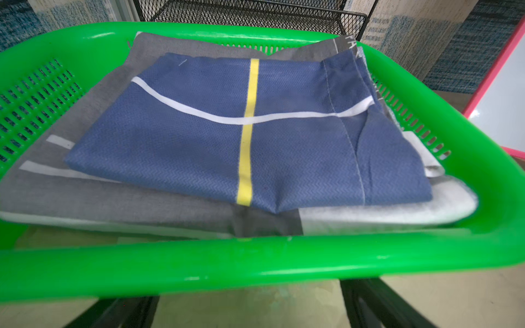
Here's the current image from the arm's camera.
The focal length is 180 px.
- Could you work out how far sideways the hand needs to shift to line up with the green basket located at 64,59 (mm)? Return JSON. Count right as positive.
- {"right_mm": -181}
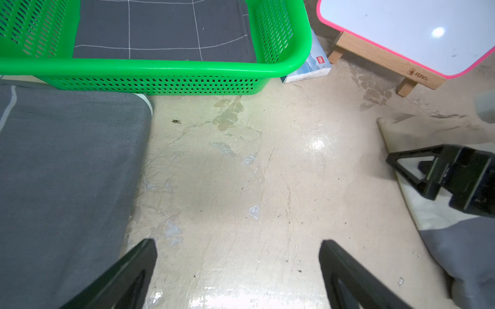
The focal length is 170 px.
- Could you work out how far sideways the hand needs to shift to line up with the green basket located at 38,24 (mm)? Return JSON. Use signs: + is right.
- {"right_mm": -267}
